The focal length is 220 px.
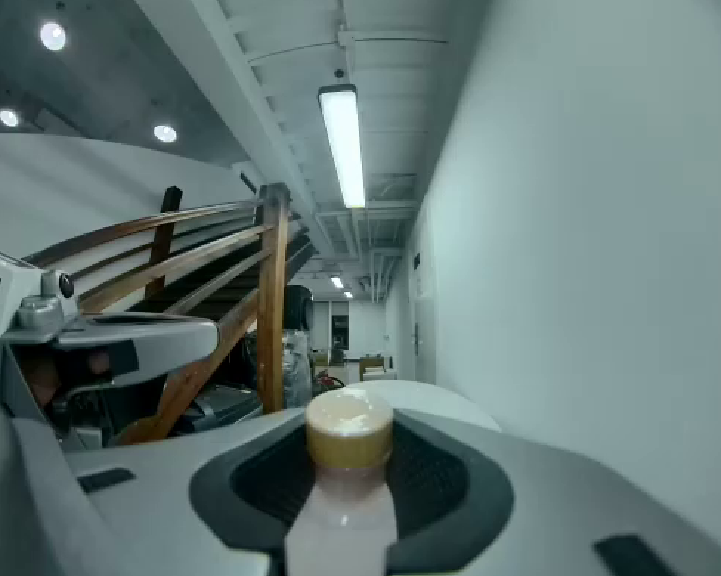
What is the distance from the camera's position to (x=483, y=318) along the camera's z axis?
2.605 ft

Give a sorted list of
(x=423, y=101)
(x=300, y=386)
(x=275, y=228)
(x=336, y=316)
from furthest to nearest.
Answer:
(x=336, y=316) > (x=300, y=386) > (x=275, y=228) > (x=423, y=101)

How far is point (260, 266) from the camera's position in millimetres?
1407

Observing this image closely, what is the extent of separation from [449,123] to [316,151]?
94.3 centimetres

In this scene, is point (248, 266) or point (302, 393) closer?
point (248, 266)

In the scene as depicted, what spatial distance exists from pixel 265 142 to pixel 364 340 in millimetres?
3823

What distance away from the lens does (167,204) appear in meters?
1.578

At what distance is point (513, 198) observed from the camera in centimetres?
56.9

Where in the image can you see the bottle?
(340,547)

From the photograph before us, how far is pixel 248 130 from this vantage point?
1.054 meters

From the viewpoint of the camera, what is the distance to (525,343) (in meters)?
0.543

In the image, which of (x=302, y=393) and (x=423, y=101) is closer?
(x=423, y=101)

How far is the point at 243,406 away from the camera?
3.032 ft

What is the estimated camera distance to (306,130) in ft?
4.226

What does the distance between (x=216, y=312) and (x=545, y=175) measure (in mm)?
1492

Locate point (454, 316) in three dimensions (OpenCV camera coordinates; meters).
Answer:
(0.485, 0.146, 1.099)

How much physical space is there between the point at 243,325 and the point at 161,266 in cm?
66.7

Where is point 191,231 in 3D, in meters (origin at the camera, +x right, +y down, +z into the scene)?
(-1.742, -0.609, 1.948)
